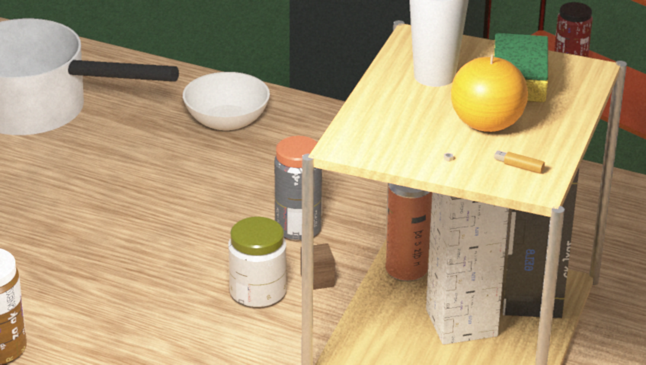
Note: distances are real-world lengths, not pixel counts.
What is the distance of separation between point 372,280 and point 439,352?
156 mm

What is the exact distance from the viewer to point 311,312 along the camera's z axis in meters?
1.88

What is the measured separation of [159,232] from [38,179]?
8.34 inches

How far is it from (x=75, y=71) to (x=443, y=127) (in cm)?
72.8

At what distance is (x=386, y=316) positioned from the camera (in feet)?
6.67

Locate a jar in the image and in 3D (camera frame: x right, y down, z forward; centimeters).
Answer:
(257, 261), at (-7.8, 9.5, 201.5)

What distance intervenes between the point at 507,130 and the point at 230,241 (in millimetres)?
408

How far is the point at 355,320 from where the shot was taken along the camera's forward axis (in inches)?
79.73

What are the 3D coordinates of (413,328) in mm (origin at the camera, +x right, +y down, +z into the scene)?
(108, 174, 2014)

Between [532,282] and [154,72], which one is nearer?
[532,282]

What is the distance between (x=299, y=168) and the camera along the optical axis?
2.11m

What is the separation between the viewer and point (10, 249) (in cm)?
215.4

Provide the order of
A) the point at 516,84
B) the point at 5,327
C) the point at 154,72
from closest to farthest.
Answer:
the point at 516,84
the point at 5,327
the point at 154,72

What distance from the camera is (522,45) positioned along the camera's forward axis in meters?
1.90

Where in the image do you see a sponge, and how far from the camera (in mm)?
(526, 60), 1869 mm

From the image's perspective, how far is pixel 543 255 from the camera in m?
1.98

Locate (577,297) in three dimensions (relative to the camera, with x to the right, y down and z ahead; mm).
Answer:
(311, 141, 2066)

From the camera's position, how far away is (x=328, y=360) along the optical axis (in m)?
1.96

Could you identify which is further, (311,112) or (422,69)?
(311,112)
